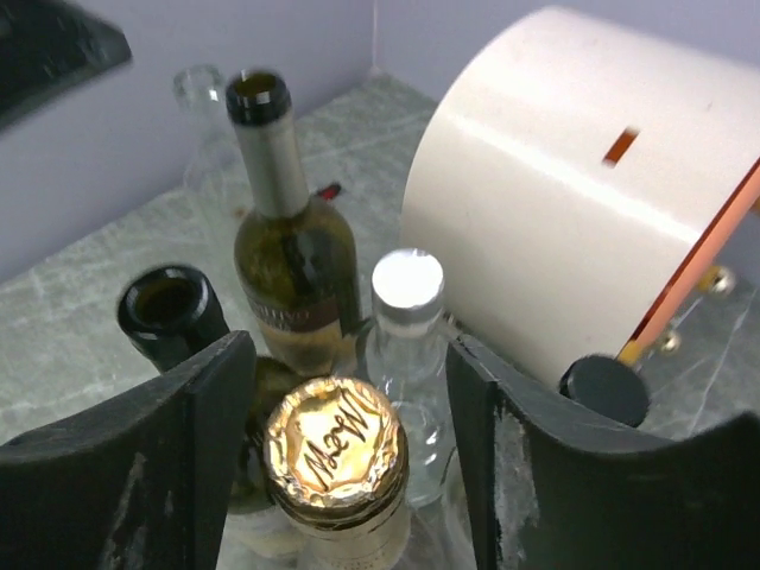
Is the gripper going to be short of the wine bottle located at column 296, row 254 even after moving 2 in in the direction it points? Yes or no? Yes
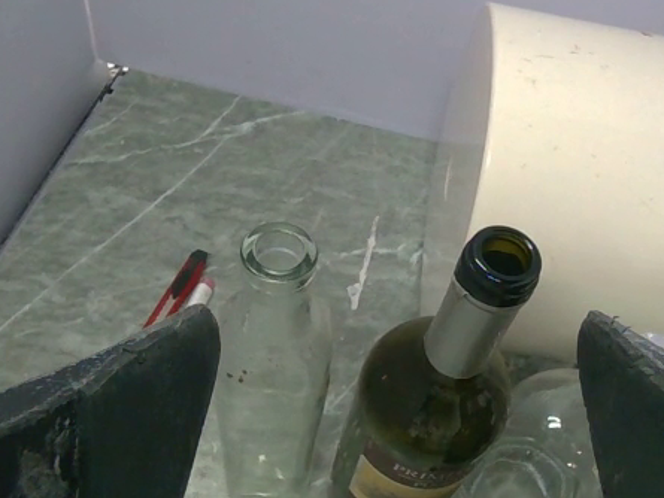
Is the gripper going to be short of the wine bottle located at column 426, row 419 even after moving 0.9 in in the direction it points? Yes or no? Yes
